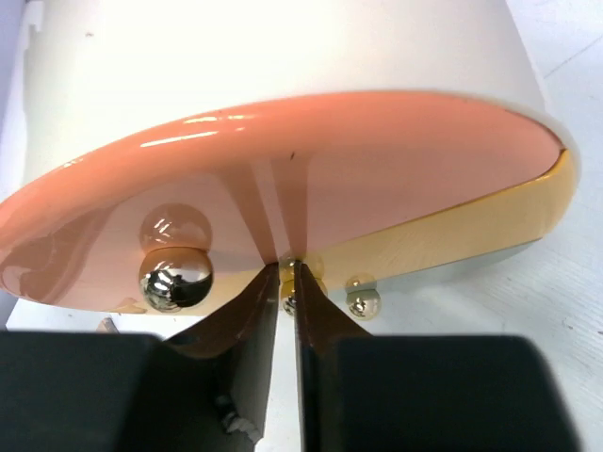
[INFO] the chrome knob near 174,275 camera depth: 113 mm
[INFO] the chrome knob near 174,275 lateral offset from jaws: 32 mm left
